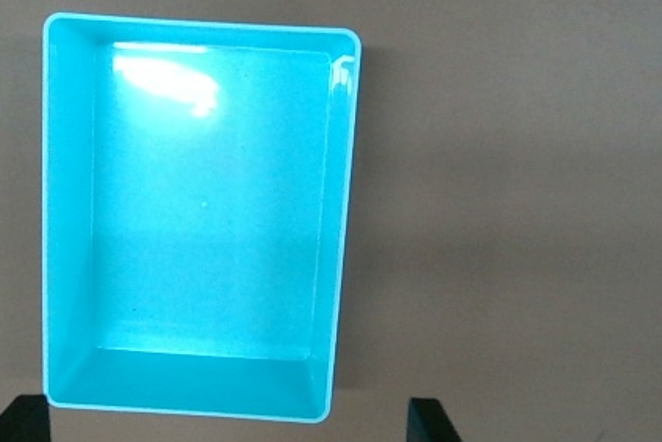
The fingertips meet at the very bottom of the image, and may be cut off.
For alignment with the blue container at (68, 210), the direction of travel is left.
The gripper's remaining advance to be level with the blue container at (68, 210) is 14 inches.
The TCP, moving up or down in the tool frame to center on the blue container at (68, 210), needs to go 1 inch up.
